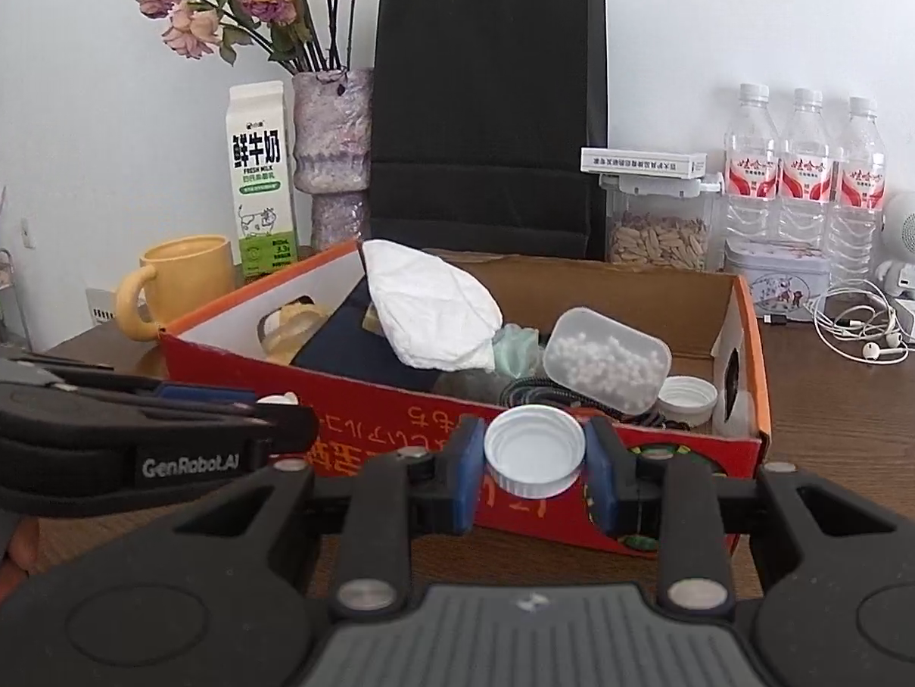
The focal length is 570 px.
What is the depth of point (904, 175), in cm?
54.8
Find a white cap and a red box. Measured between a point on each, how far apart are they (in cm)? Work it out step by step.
White cap: at (531, 444), depth ≈ 12.8 cm
Red box: at (704, 315), depth ≈ 41.5 cm
Gap across the image ≈ 13.1 cm
Depth gap = 41.5 - 12.8 = 28.7 cm
Distance = sqrt(gap across the image^2 + depth gap^2) = sqrt(13.1^2 + 28.7^2) = 31.5 cm
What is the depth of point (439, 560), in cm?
22.9
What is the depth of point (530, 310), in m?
0.46
